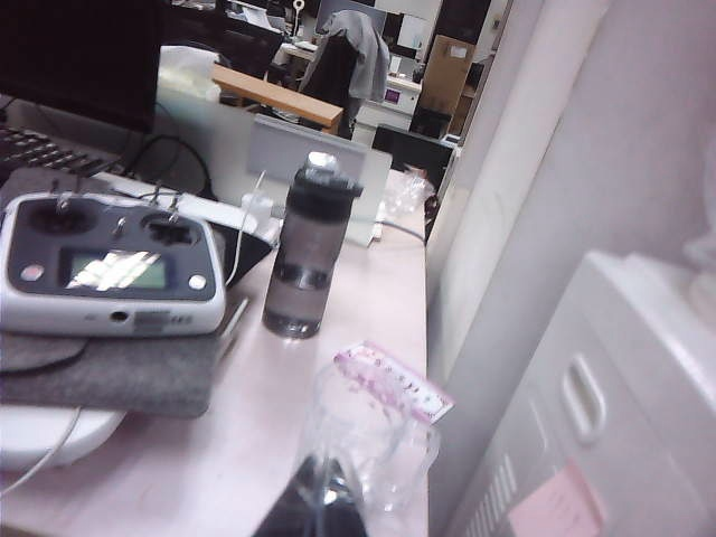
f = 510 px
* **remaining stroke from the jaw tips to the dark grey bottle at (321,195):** 41.8cm.
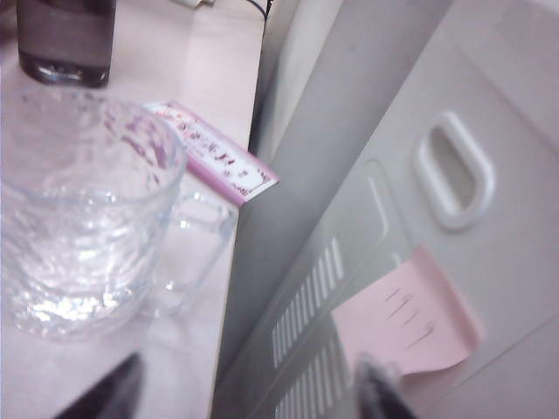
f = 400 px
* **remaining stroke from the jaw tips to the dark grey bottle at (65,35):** 27.4cm.
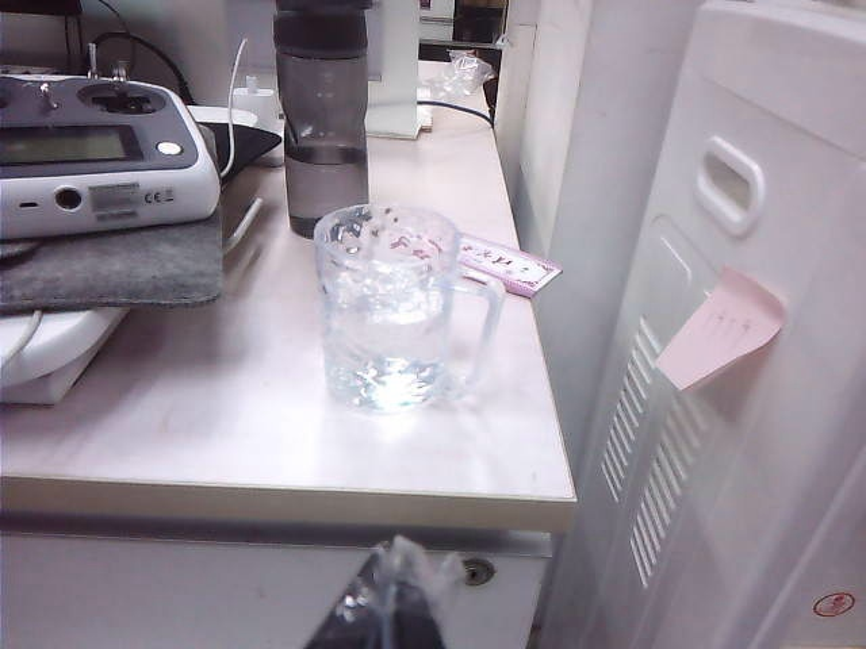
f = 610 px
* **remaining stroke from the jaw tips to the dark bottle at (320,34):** 43.0cm.
